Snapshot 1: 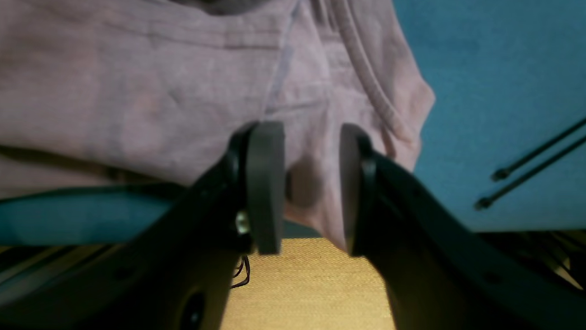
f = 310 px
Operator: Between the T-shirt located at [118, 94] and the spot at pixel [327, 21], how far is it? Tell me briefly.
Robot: Approximately 107 mm.
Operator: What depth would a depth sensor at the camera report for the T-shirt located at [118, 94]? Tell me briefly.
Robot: Roughly 152 mm from the viewpoint.
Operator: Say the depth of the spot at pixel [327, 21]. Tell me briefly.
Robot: I'd say 150 mm.
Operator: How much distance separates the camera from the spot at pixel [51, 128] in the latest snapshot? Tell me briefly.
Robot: 155 mm, roughly.
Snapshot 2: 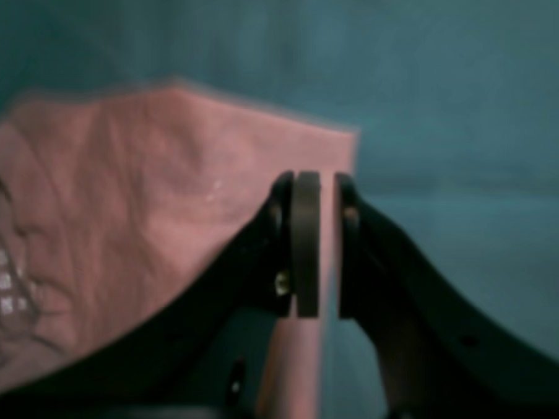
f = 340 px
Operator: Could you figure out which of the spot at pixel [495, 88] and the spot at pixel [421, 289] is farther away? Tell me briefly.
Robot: It's the spot at pixel [495, 88].
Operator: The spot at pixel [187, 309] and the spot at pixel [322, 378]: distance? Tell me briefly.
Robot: Somewhere around 125 mm.
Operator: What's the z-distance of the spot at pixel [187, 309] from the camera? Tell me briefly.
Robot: Close to 65 mm.
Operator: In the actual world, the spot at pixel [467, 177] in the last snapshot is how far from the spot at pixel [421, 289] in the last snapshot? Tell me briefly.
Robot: roughly 110 mm
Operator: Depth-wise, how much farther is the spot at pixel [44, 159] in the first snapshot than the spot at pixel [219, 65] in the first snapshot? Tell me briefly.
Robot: 33 mm, approximately.
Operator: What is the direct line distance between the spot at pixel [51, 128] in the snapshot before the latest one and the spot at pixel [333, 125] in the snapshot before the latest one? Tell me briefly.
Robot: About 137 mm, straight-line.
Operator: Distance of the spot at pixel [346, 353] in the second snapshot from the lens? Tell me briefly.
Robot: Estimated at 162 mm.
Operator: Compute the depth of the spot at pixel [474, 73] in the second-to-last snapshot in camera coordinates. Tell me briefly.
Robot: The spot at pixel [474, 73] in the second-to-last snapshot sits about 148 mm away.
